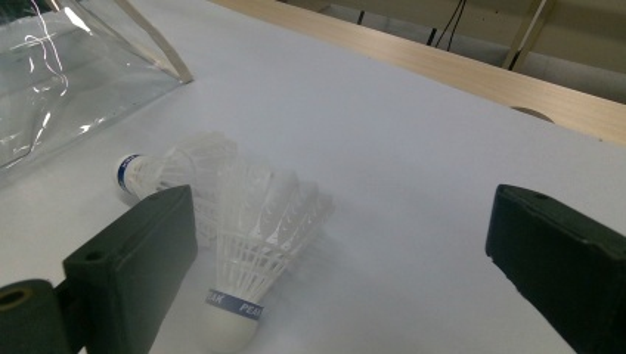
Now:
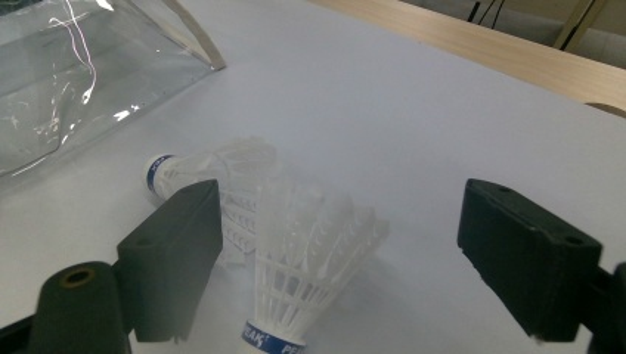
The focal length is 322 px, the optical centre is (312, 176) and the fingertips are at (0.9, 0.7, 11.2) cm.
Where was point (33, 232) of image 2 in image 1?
[2, 231]
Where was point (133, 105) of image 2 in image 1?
[103, 115]
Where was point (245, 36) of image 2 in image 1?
[212, 53]
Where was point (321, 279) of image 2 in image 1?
[272, 244]
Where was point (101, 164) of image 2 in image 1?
[71, 168]
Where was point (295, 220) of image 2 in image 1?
[249, 195]
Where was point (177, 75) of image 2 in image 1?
[147, 88]
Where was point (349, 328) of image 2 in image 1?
[303, 295]
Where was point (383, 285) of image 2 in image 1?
[332, 258]
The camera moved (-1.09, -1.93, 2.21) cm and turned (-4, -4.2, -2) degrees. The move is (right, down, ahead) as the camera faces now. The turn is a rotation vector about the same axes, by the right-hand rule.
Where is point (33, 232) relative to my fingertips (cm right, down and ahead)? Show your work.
Same point in image 1: (2, 231)
Lens distortion: small
Corrected for the turn = (2, 231) rotated by (4, 4.2, 2) degrees = (46, 196)
Parallax in y = 196 - 232 = -36 px
Pixels from centre = 196 - 176 = 20 px
Depth = (focal length · move down - pixels from centre · move ahead) / parallax = (322 · (-1.93) - 20 · 2.21) / (-36) = (-621.46 - 44.2) / (-36) = -665.66 / (-36) = 18.5 cm
Right of the camera ≈ -16.2 cm
Down from the camera ≈ 3.3 cm
From the fingertips = (right, down, depth) - fingertips = (-16.2, 3.3, 18.5) - (0.9, 0.7, 11.2) = (-17.1, 2.6, 7.3) cm
Would the fingertips close on that exact spot? no
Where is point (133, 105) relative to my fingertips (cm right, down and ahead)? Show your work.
Same point in image 1: (103, 115)
Lens distortion: small
Corrected for the turn = (103, 115) rotated by (4, 4.2, 2) degrees = (135, 88)
Parallax in y = 88 - 105 = -17 px
Pixels from centre = 88 - 176 = -88 px
Depth = (focal length · move down - pixels from centre · move ahead) / parallax = (322 · (-1.93) - (-88) · 2.21) / (-17) = (-621.46 - (-194.48)) / (-17) = -426.98 / (-17) = 25.1 cm
Right of the camera ≈ -14.1 cm
Down from the camera ≈ -5.6 cm
From the fingertips = (right, down, depth) - fingertips = (-14.1, -5.6, 25.1) - (0.9, 0.7, 11.2) = (-15.0, -6.3, 13.9) cm
Would the fingertips close on that exact spot? no
